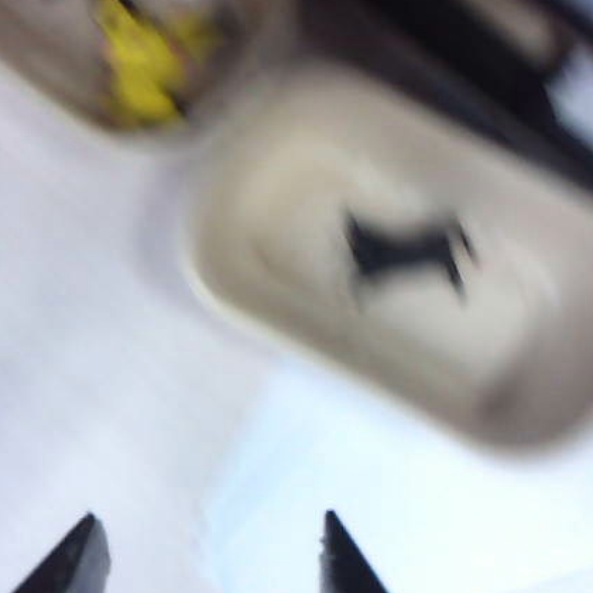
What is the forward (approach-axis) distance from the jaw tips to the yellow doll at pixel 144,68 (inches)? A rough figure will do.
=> About 9 in, forward only.
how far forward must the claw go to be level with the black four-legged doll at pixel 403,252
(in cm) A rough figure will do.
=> Roughly 19 cm ahead of the tips.
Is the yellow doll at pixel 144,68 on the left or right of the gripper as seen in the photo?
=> Hmm, left.
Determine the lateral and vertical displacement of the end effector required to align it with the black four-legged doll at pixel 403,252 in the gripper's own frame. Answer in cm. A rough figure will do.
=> It's 6 cm to the right and 6 cm down in the gripper's frame.
